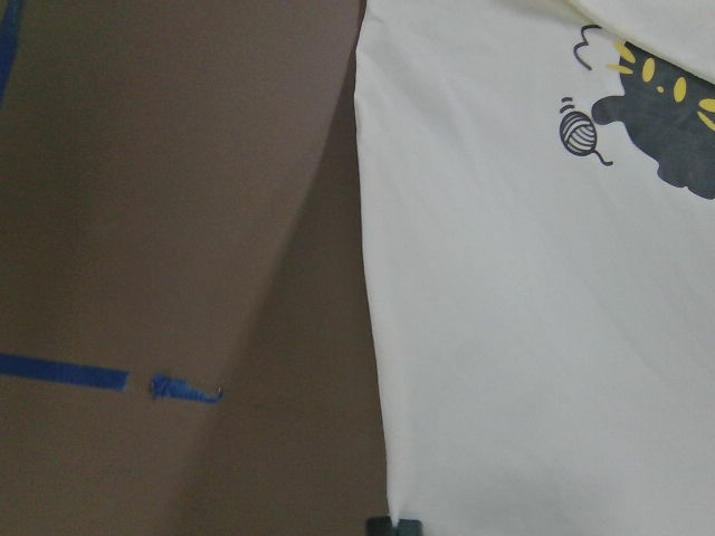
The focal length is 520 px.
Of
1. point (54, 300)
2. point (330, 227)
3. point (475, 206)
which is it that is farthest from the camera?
point (475, 206)

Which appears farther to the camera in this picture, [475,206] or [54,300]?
[475,206]

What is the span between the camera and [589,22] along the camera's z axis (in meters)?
0.361

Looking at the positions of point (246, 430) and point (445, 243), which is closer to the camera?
point (246, 430)

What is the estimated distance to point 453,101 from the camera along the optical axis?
32.6cm

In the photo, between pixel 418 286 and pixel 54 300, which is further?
pixel 418 286

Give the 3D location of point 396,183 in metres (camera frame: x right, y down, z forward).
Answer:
(0.023, -0.052, 0.311)

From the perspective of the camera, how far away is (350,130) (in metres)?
0.307

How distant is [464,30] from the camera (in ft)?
1.087

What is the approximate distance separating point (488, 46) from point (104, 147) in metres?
0.240

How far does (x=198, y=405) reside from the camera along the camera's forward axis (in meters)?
0.270

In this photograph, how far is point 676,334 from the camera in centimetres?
35.9

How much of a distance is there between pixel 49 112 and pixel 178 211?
0.262 feet

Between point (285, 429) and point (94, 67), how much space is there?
0.216 m

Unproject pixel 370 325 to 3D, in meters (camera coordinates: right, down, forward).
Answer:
(0.007, 0.031, 0.298)

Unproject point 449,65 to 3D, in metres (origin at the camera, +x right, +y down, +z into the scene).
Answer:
(0.058, -0.130, 0.327)

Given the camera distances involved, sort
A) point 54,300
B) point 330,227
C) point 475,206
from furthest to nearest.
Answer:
point 475,206
point 330,227
point 54,300

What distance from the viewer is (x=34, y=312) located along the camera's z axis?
0.253 metres

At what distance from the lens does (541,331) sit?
0.328m

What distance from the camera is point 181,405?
26.8 centimetres

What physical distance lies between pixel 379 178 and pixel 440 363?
0.378 ft

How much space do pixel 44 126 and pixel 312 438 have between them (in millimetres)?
213

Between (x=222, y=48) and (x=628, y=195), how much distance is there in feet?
0.920
